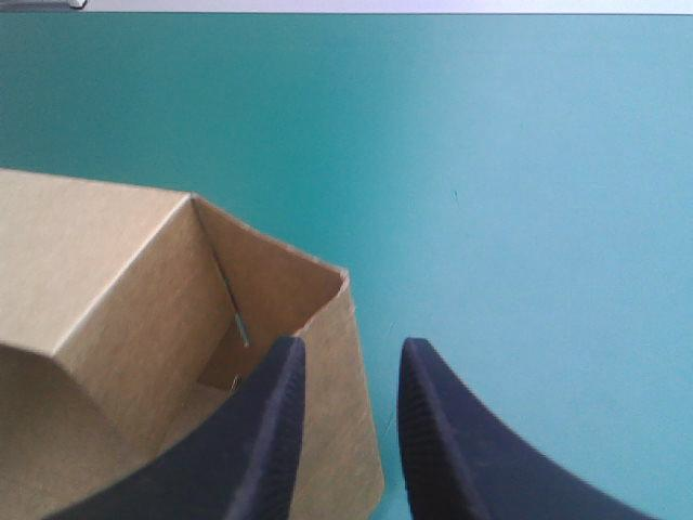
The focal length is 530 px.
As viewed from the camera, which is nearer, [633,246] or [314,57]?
[633,246]

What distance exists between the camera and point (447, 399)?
91mm

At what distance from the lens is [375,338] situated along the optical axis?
0.404 meters

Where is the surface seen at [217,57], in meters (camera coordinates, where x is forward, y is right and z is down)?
(0.588, -0.140, -0.193)

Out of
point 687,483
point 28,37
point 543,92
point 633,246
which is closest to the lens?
point 687,483

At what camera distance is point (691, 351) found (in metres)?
0.361

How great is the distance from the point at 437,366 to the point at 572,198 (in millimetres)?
371

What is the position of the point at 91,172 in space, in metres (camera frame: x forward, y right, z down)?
(0.538, -0.253, -0.062)

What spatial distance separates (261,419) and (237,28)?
1.946 feet

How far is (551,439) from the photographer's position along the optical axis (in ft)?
1.153

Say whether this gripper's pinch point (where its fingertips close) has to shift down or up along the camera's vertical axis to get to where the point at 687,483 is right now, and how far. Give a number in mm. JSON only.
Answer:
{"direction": "down", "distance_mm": 119}

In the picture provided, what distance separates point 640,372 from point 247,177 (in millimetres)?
353

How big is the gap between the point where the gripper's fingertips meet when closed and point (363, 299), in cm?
30.0

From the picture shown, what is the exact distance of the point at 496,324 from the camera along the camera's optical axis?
1.293ft

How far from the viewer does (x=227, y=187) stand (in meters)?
0.499

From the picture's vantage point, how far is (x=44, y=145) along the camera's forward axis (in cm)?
56.9

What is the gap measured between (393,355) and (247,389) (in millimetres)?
313

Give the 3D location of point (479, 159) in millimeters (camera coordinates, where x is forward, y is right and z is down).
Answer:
(465, 116, -65)

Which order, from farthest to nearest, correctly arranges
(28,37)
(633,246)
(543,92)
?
(28,37), (543,92), (633,246)

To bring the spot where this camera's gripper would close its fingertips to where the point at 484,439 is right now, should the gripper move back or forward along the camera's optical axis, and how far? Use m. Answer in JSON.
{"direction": "back", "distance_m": 0.043}

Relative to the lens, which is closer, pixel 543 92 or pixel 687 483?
pixel 687 483

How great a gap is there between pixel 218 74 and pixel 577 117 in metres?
0.361

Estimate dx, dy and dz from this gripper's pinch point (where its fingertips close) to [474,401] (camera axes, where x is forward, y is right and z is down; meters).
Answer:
(-0.030, 0.021, -0.004)

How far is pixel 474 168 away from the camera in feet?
1.514

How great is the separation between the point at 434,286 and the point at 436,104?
0.605ft

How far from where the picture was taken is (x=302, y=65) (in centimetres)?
55.8
